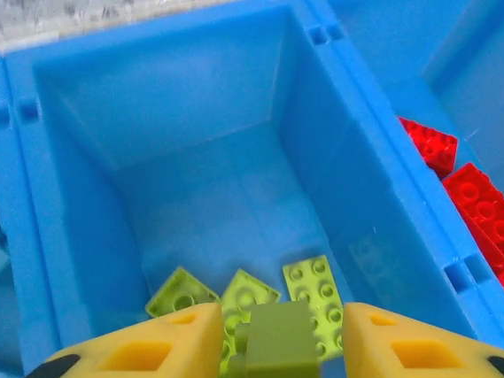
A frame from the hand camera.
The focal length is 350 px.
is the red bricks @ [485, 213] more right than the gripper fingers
yes
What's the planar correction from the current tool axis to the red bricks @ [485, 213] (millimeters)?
right by 139 millimeters and down by 43 millimeters
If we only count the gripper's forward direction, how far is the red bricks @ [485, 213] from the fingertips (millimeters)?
~138 millimeters
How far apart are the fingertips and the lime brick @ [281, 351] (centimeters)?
~0.7 centimeters
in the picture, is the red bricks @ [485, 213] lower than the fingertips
no
